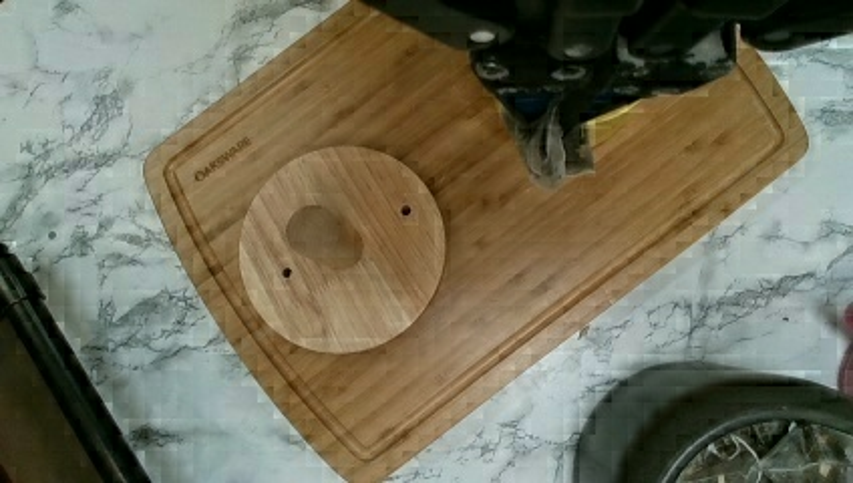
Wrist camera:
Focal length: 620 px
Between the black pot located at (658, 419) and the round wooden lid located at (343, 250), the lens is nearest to the black pot.
